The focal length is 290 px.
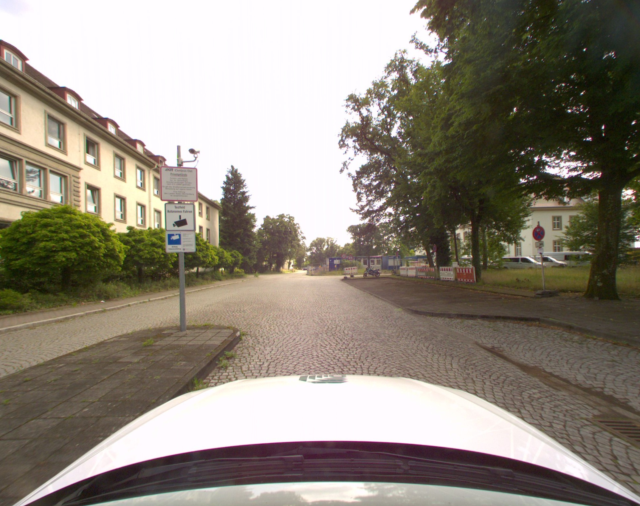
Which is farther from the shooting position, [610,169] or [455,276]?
[455,276]

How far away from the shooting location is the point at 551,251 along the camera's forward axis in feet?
123

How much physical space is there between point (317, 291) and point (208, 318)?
33.4 ft

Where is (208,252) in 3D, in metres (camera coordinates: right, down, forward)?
(-10.26, -0.01, 26.55)

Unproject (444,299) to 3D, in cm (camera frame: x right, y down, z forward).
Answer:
(537, 200, 1246)

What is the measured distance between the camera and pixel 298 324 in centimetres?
764

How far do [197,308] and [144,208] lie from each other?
71.0 feet

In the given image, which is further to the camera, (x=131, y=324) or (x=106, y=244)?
(x=106, y=244)

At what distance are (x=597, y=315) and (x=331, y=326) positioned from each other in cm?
662

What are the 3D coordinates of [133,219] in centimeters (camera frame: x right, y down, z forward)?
(-1685, -294, 2622)

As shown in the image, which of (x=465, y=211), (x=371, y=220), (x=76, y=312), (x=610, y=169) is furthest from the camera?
(x=371, y=220)

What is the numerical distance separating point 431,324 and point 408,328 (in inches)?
41.7

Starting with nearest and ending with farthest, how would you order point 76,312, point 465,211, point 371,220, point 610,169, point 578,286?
point 610,169 < point 76,312 < point 578,286 < point 465,211 < point 371,220

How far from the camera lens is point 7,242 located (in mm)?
12165

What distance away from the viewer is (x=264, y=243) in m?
79.9

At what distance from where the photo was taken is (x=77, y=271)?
12924 millimetres

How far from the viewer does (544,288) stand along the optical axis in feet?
43.5

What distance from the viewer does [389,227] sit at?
31.3m

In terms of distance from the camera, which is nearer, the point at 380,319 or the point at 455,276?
the point at 380,319

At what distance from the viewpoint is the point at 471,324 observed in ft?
25.0

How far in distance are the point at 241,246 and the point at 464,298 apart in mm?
37514

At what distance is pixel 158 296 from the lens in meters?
17.7

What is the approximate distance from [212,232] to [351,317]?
42792mm
